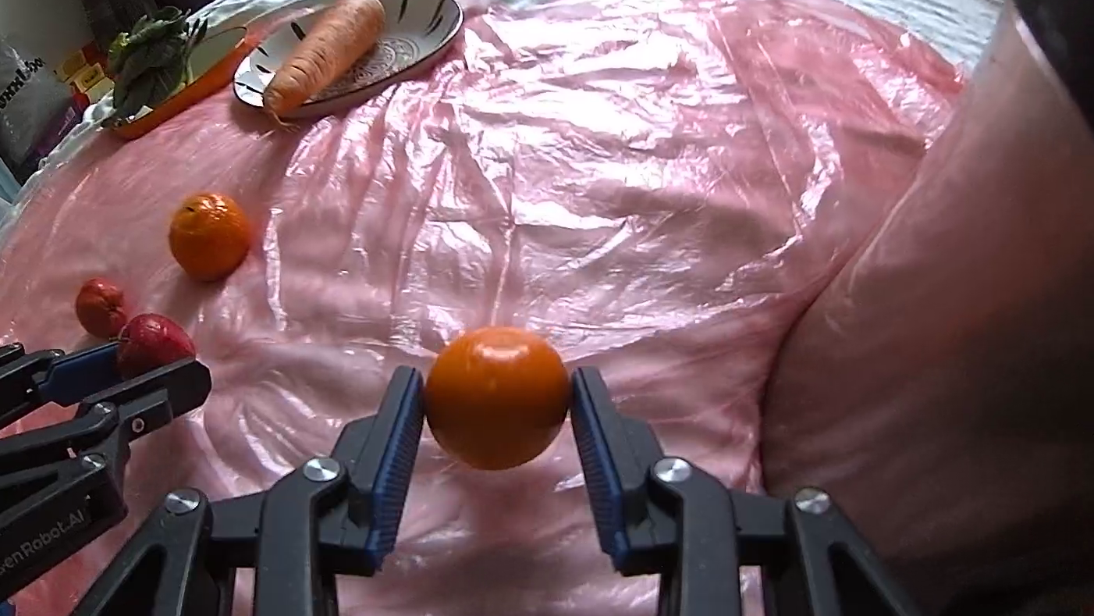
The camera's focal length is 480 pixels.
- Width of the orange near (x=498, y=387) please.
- 1.3 inches
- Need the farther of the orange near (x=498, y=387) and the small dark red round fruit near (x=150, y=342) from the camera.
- the small dark red round fruit
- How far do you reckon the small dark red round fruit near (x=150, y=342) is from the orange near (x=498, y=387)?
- 5.0 inches
